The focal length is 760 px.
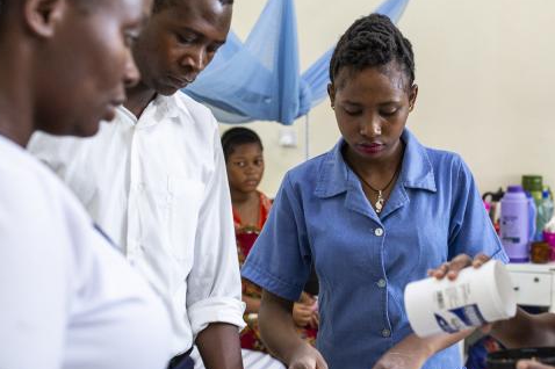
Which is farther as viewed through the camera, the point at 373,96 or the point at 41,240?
the point at 373,96

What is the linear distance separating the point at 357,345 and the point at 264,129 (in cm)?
306

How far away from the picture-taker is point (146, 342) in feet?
2.40

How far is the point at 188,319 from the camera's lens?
1.49 meters

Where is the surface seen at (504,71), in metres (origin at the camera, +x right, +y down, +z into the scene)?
(1.25, -0.62, 4.06)

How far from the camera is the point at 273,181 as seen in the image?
456 centimetres

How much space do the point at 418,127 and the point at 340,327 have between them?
2839 mm

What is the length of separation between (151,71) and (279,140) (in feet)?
10.2

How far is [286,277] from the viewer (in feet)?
5.32

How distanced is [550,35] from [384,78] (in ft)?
9.15

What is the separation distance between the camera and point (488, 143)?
4.11 metres

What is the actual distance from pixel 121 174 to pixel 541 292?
8.51 feet

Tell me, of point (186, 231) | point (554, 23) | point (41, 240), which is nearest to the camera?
point (41, 240)

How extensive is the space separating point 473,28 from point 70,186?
3252 mm

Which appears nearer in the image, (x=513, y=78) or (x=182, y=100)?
(x=182, y=100)

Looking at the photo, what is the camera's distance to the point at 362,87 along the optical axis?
1554 millimetres

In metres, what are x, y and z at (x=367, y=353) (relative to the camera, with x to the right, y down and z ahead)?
(0.18, 0.34, 1.52)

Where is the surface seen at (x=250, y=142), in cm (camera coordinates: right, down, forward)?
(-14, -22, 390)

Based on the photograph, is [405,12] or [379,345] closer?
[379,345]

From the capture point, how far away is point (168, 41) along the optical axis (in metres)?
1.39

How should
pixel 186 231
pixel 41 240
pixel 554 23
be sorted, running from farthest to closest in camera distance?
pixel 554 23, pixel 186 231, pixel 41 240

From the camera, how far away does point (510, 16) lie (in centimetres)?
403

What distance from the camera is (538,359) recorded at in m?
1.02
